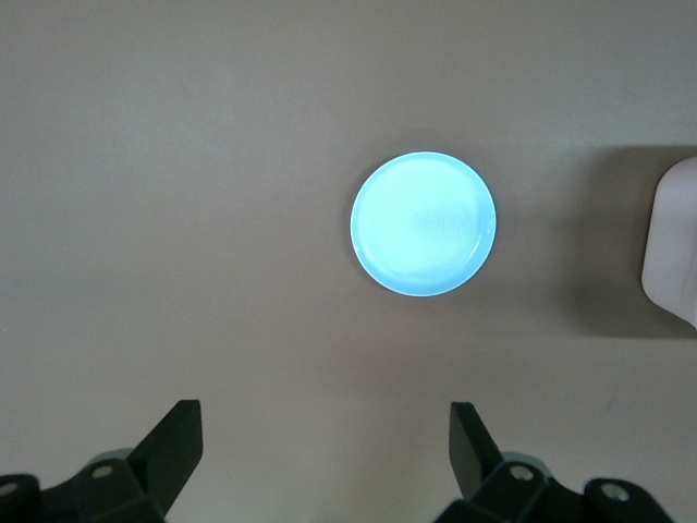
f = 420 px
the surface at (365, 190) observed depth ... 0.544 meters
camera proximity the surface at (266, 234) vs the surface at (156, 444) ... the surface at (156, 444)
est. distance the surface at (581, 199) to the surface at (577, 20) ... 0.216 meters
depth reading for the surface at (200, 484) ... 0.655 meters
dist the surface at (200, 484) to the surface at (488, 144) ... 0.655 meters
straight-line distance the surface at (365, 190) to the surface at (266, 234) ... 0.146 meters
the surface at (577, 20) range from camera ... 0.504 meters
the surface at (488, 144) depth from viewpoint ... 0.537 meters
